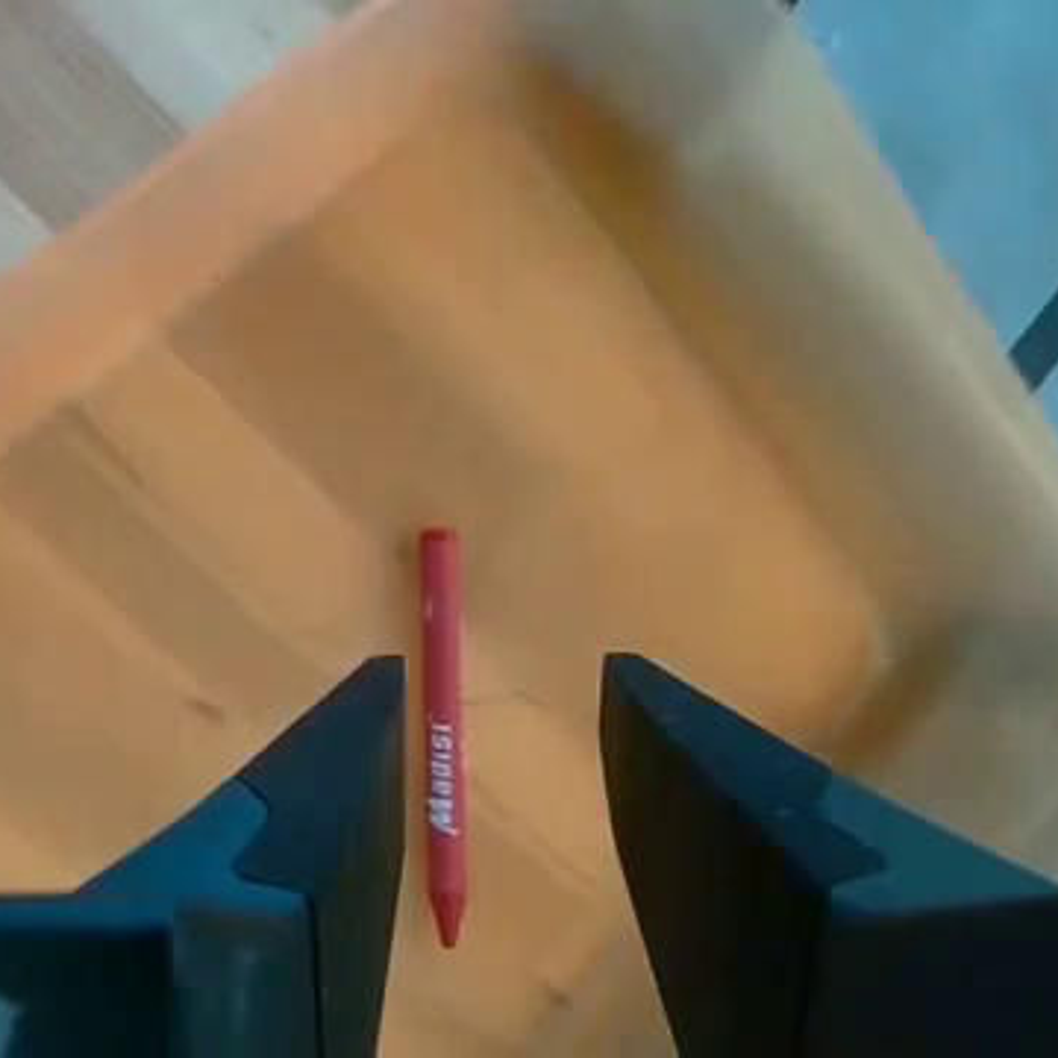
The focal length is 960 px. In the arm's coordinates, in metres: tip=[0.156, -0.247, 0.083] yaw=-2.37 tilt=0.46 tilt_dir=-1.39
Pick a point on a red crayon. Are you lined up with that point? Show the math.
Red crayon: pixel (439, 539)
Going straight down, the gripper lands at: (358, 632)
Gap right in the image: about 0.017 m
Gap up in the image: about 0.019 m
Image right, in the arm's axes = (cos(yaw), sin(yaw)) = (cos(-2.37), sin(-2.37)) = (-0.717, -0.697)
Image up, in the arm's axes = (-sin(yaw), cos(yaw)) = (0.697, -0.717)
Move = gap right * image right + gap up * image up = 0.017 * (-0.717, -0.697) + 0.019 * (0.697, -0.717) = (0.001, -0.025) m
Target = tip + move = (0.156, -0.247) + (0.001, -0.025) = (0.157, -0.272) m
Length of the move = sqrt(0.001^2 + (-0.025)^2) = 0.025 m
Lined up (within 0.02 m)? 0.025 >= 0.02, so no
